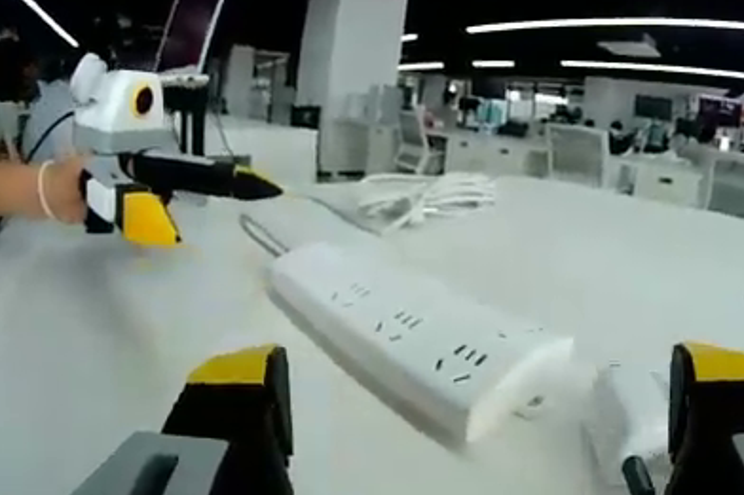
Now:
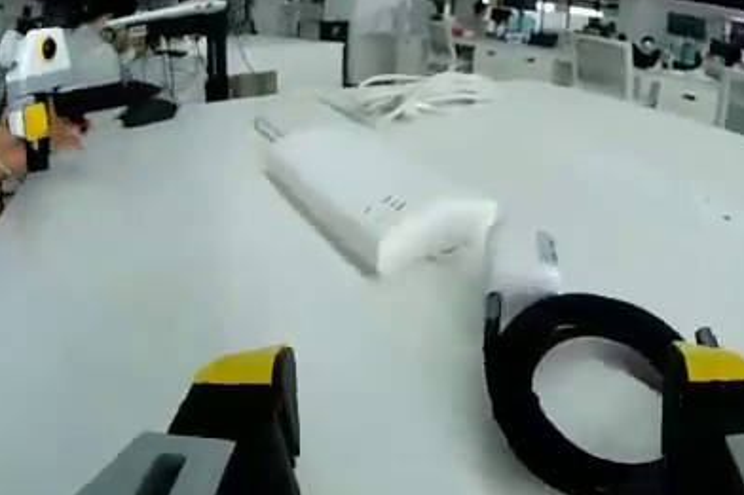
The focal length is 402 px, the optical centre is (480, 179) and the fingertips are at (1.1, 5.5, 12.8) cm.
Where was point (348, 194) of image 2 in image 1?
[402, 339]
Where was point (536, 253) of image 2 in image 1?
[664, 407]
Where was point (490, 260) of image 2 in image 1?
[620, 419]
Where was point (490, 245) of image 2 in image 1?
[610, 405]
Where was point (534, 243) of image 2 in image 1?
[658, 390]
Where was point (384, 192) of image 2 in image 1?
[454, 341]
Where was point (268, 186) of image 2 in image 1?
[276, 312]
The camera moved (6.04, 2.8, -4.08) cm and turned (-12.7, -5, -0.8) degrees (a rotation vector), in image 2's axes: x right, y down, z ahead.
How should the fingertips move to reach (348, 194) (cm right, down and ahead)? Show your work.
In image 1: (402, 339)
Lens distortion: small
With the camera's turn undone = (402, 339) rotated by (12.7, 5, 0.8) degrees = (440, 241)
Disparity in x = 440 - 348 = 92 px
Pixels from centre = 440 - 480 = -40 px
Depth = (focal length * move right - pixels from centre * move ahead) / disparity = (402 * 6.04 - (-40) * (-4.08)) / 92 = (2428.08 - 163.2) / 92 = 2264.88 / 92 = 24.6 cm
Right of the camera ~ -8.4 cm
Down from the camera ~ 1.0 cm
From the fingertips = (right, down, depth) - fingertips = (-8.4, 1.0, 24.6) - (1.1, 5.5, 12.8) = (-9.5, -4.5, 11.8) cm
Is that point where the fingertips would close? no
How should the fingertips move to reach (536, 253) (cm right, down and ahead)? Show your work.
In image 1: (664, 407)
Lens distortion: too large to triangulate
Depth by eye ~ 18.0 cm
Right of the camera = (x - centre x) * depth / focal length = (536 - 480) * 18.0 / 402 = 2.5 cm
Down from the camera = (y - centre y) * depth / focal length = (253 - 179) * 18.0 / 402 = 3.3 cm
From the fingertips = (right, down, depth) - fingertips = (2.5, 3.3, 18.0) - (1.1, 5.5, 12.8) = (1.4, -2.2, 5.2) cm
Is that point where the fingertips would close? no
